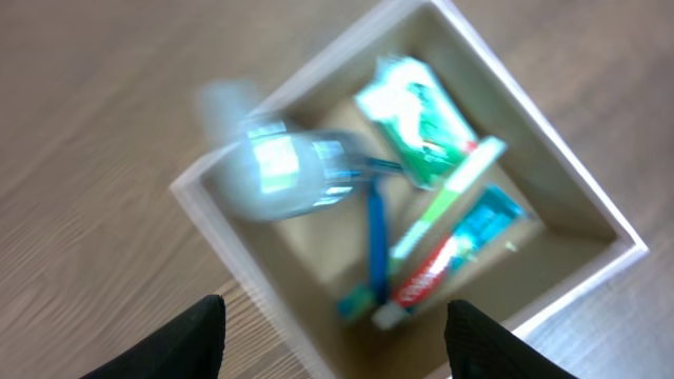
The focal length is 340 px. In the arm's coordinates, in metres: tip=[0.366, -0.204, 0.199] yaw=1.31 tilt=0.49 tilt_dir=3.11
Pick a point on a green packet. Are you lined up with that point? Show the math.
Green packet: pixel (403, 101)
Where the gripper would land: (364, 233)
Error right in the image ≈ 0.031 m
Error up in the image ≈ 0.105 m
Image right, in the arm's axes = (cos(yaw), sin(yaw)) = (cos(1.31), sin(1.31)) = (0.258, 0.966)
Image up, in the arm's axes = (-sin(yaw), cos(yaw)) = (-0.966, 0.258)
Move = error right · image right + error up · image up = 0.031 · (0.258, 0.966) + 0.105 · (-0.966, 0.258) = (-0.093, 0.057) m
New position = tip + move = (0.366, -0.204) + (-0.093, 0.057) = (0.273, -0.147) m
Length of the move = √((-0.093)² + 0.057²) = 0.109 m
Lined up (within 0.02 m)? 0.109 ≥ 0.02, so no
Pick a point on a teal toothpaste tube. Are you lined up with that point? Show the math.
Teal toothpaste tube: pixel (495, 212)
Where the gripper would land: (364, 233)
Error right in the image ≈ 0.105 m
Error up in the image ≈ 0.021 m
Image right, in the arm's axes = (cos(yaw), sin(yaw)) = (cos(1.31), sin(1.31)) = (0.258, 0.966)
Image up, in the arm's axes = (-sin(yaw), cos(yaw)) = (-0.966, 0.258)
Move = error right · image right + error up · image up = 0.105 · (0.258, 0.966) + 0.021 · (-0.966, 0.258) = (0.007, 0.107) m
New position = tip + move = (0.366, -0.204) + (0.007, 0.107) = (0.373, -0.097) m
Length of the move = √(0.007² + 0.107²) = 0.107 m
Lined up (within 0.02 m)? 0.107 ≥ 0.02, so no
